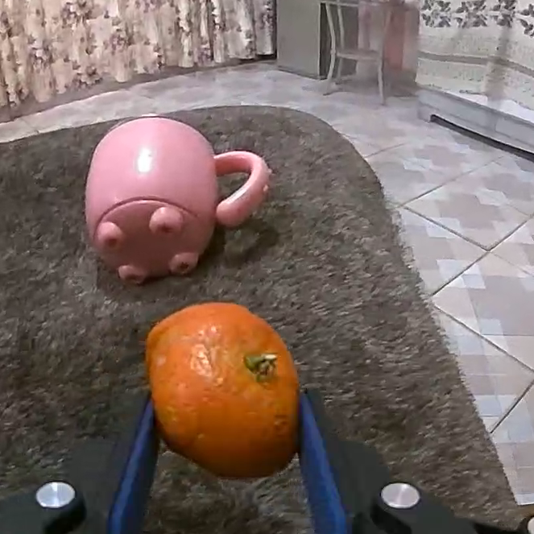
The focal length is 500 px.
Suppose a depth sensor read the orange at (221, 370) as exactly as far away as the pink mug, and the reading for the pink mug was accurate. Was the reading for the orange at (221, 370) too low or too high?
too high
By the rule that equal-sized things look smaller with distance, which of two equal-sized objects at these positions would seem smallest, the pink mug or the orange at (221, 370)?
the pink mug
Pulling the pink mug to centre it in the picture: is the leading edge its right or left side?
right
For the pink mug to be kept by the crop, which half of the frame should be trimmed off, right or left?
right
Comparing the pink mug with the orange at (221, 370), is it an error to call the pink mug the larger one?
no
